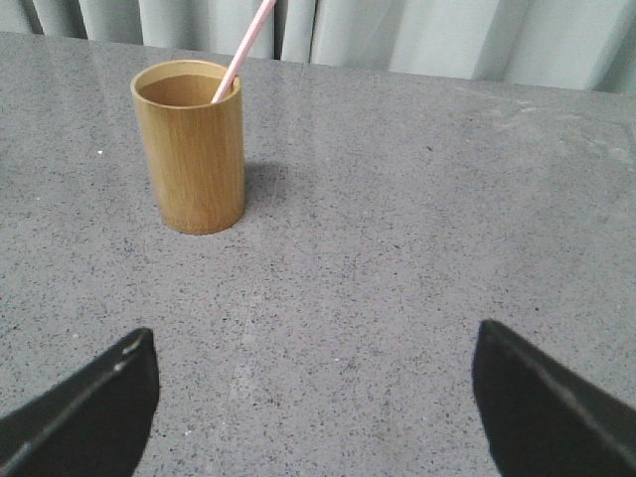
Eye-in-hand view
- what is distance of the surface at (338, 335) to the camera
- Approximately 37.2 centimeters.
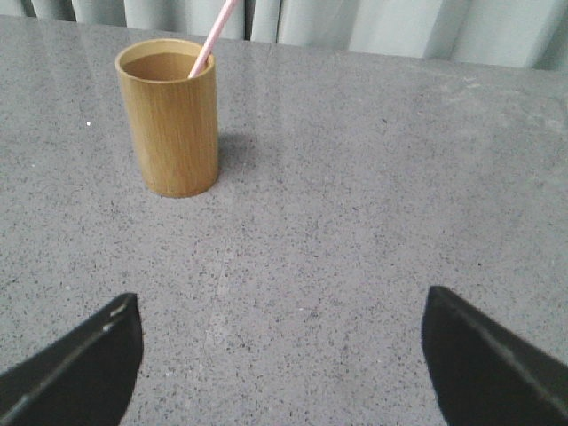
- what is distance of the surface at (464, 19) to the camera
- Approximately 69.3 centimeters.
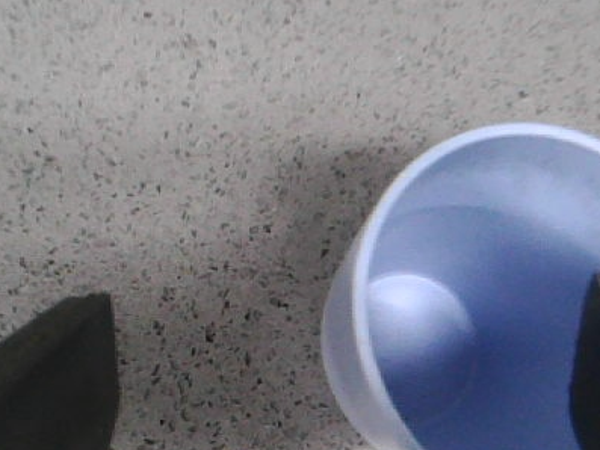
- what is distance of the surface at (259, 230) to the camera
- Approximately 24.8 centimeters.
